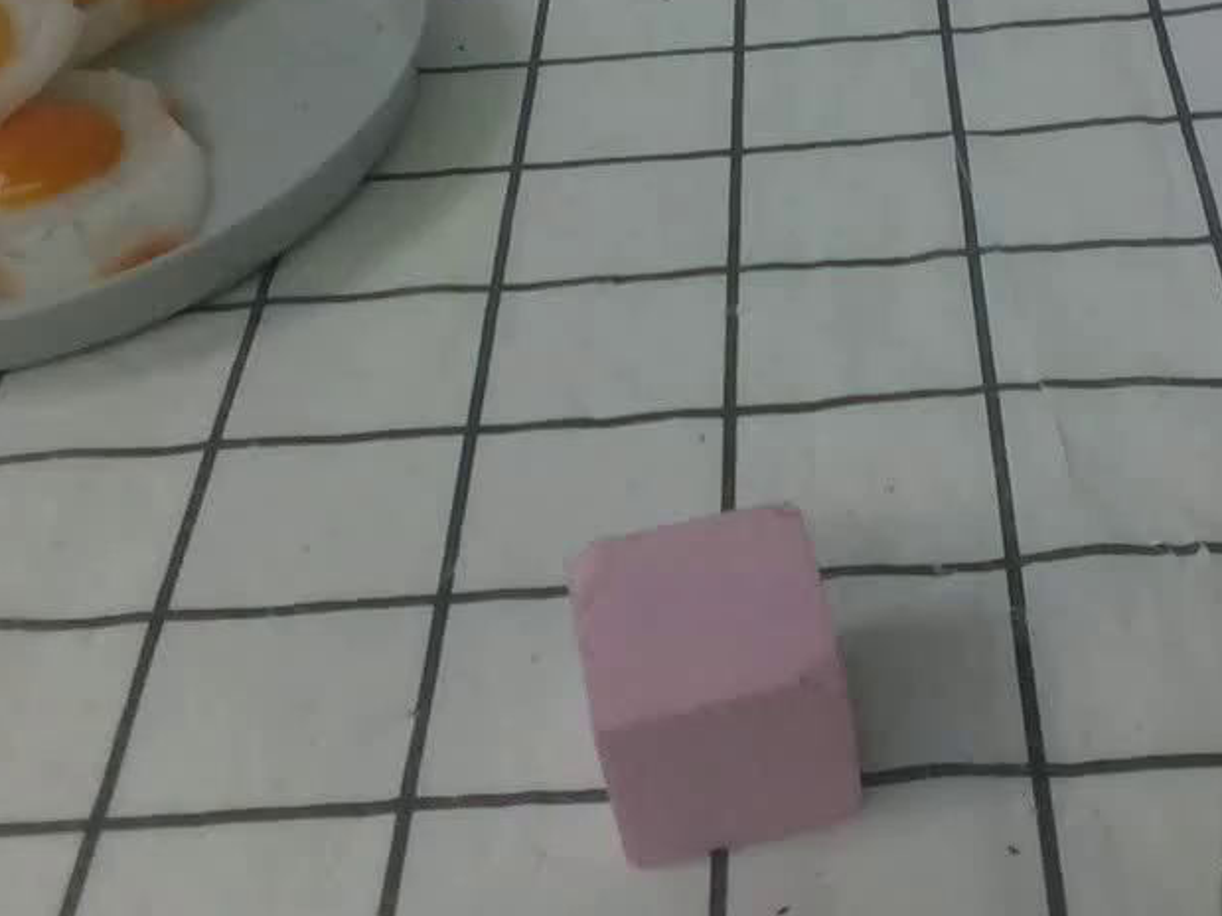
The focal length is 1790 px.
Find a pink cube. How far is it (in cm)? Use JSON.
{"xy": [703, 614], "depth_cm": 24.7}
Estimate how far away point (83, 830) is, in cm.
27.6
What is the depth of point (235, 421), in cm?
33.9
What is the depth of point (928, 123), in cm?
39.0
